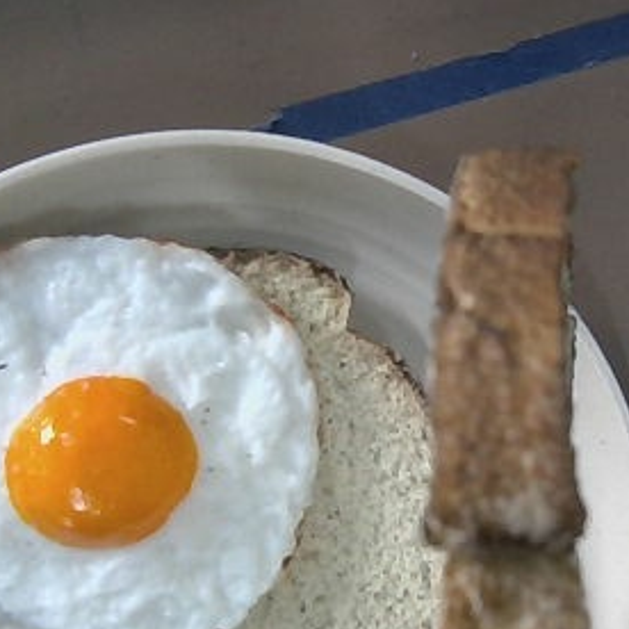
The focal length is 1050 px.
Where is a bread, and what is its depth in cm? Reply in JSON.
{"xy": [504, 513], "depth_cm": 11.4}
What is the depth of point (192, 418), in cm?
22.0
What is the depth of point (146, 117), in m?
0.234
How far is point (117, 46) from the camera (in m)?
0.230
